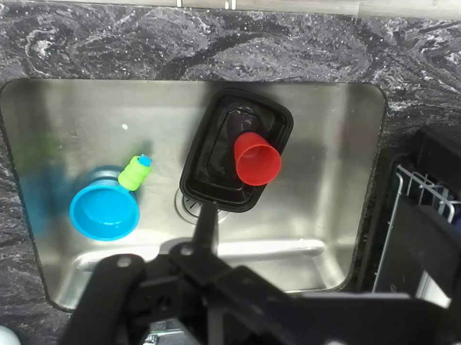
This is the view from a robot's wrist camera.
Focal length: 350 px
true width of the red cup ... 7.7 centimetres.
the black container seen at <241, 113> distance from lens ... 63.0 centimetres.
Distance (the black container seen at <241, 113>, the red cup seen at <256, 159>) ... 8.7 centimetres.
